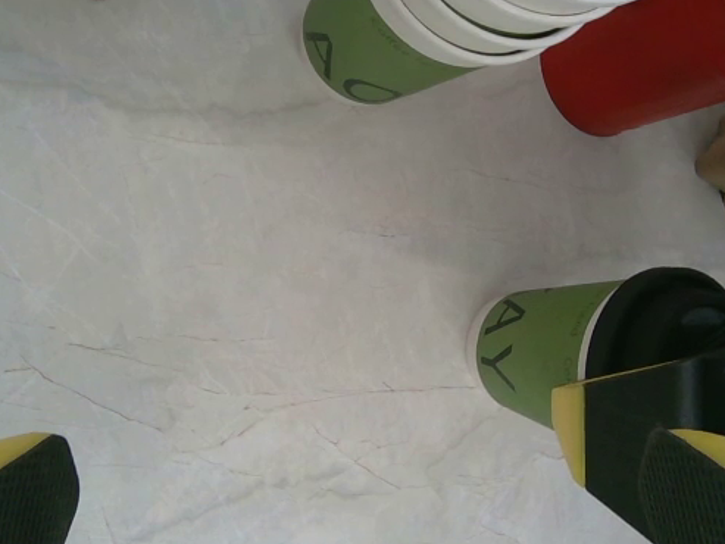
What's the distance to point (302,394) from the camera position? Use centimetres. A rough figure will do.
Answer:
28 centimetres.
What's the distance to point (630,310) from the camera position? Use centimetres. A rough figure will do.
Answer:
21 centimetres.
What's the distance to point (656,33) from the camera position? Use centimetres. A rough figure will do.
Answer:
28 centimetres.
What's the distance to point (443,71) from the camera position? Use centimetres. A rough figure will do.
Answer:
22 centimetres.
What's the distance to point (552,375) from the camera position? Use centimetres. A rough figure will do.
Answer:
24 centimetres.
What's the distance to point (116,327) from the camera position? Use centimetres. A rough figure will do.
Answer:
25 centimetres.
